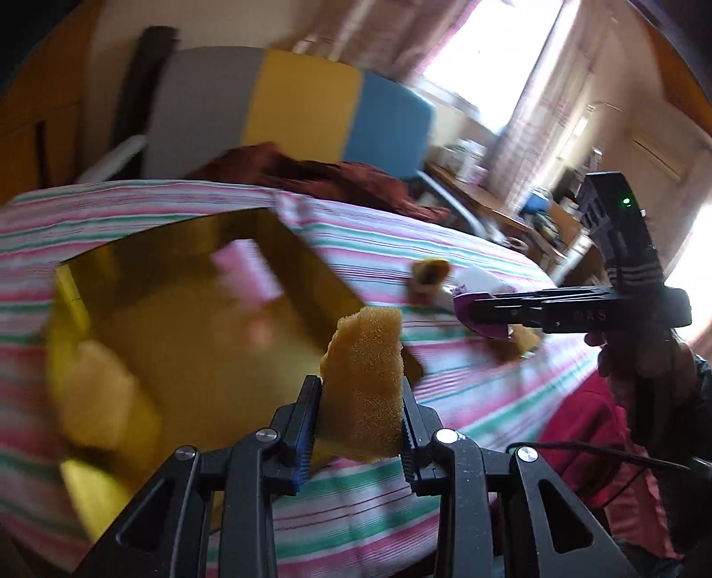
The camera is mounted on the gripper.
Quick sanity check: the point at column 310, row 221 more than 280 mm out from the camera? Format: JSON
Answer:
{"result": true}
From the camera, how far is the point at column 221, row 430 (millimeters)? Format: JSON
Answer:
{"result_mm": 179}
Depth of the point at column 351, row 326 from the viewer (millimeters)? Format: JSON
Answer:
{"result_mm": 103}
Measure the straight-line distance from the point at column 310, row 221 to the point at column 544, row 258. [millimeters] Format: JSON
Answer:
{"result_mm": 2184}
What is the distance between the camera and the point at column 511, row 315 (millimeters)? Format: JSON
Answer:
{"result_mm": 166}
